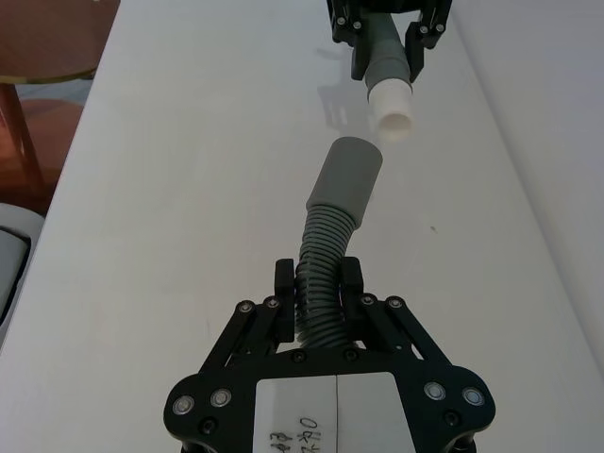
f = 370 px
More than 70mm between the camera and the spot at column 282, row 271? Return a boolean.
True

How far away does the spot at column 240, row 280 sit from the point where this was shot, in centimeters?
About 30cm

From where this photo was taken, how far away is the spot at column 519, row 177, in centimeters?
About 45cm

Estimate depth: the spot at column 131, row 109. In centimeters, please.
About 36cm

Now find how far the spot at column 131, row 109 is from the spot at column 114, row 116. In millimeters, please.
About 17mm

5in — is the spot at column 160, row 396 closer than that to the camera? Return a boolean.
False

